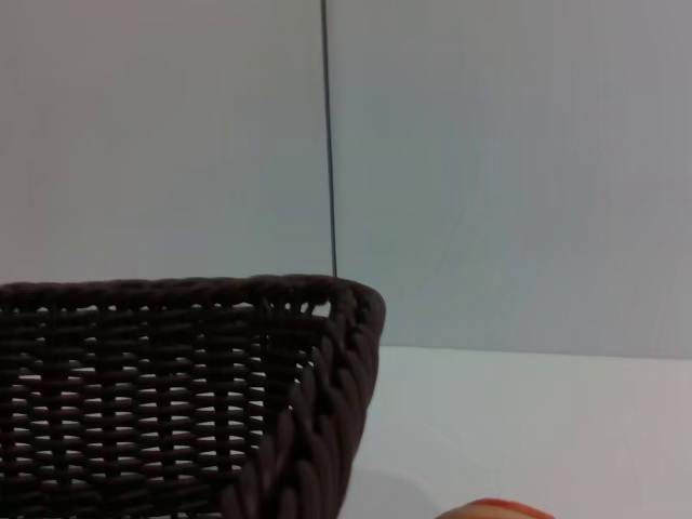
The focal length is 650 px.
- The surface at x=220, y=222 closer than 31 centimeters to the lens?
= No
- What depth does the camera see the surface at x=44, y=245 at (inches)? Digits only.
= 28.1
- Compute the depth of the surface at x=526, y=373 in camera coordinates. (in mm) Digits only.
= 640
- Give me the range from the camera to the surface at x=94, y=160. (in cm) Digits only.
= 67.1
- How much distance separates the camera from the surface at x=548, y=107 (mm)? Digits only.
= 588
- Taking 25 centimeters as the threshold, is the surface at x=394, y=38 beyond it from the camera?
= Yes
